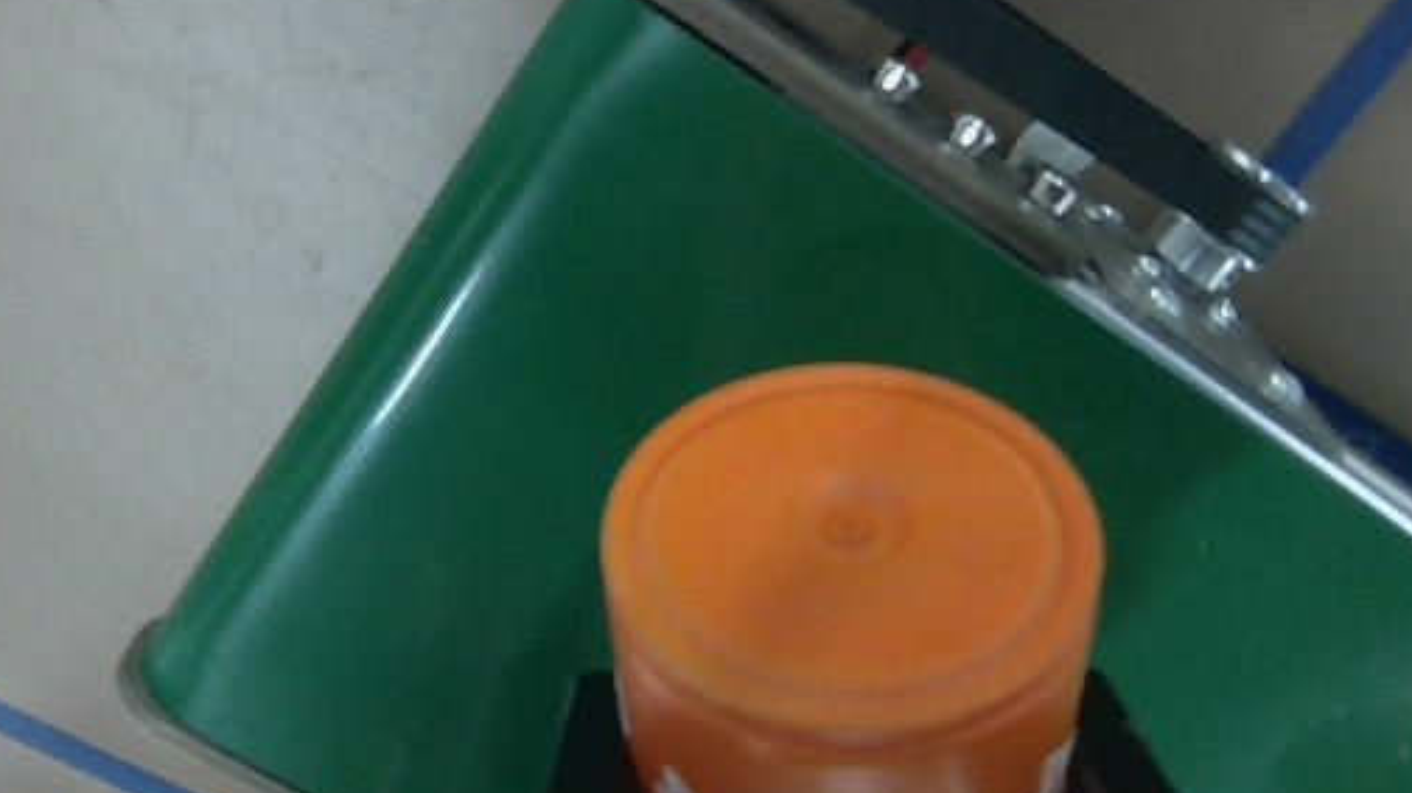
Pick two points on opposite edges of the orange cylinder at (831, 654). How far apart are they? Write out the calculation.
Physical size ~ 4.1 cm
Opposite edges: (617, 654), (1085, 654)
Size in the image = 1085 - 617 = 468 px
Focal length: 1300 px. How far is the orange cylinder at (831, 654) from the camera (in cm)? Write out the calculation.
Distance from the camera = focal length * physical size / size in the image = 1300 * 4.1 / 468 = 11.4 cm
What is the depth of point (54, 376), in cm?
27.9
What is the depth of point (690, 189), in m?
0.181
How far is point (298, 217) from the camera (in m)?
0.262
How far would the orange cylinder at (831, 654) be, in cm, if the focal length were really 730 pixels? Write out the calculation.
Distance from the camera = focal length * physical size / size in the image = 730 * 4.1 / 468 = 6.4 cm
